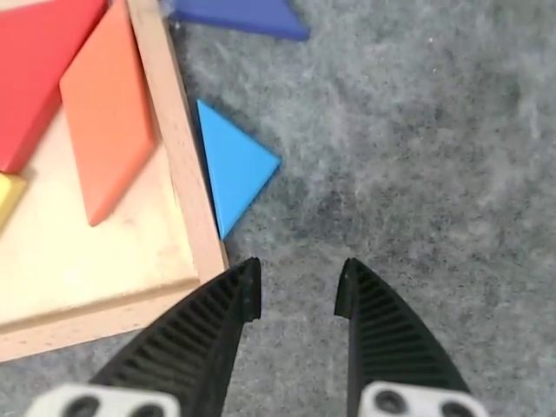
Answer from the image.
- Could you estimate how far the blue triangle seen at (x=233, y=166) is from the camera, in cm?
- roughly 13.7 centimeters
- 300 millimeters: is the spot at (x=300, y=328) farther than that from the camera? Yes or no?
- no
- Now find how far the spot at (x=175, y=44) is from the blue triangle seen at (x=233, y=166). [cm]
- roughly 4.7 centimeters
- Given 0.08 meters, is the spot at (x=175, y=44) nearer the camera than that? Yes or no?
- no
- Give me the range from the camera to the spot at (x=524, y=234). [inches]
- roughly 6.0 inches
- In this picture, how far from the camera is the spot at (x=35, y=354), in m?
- roughly 0.150 meters
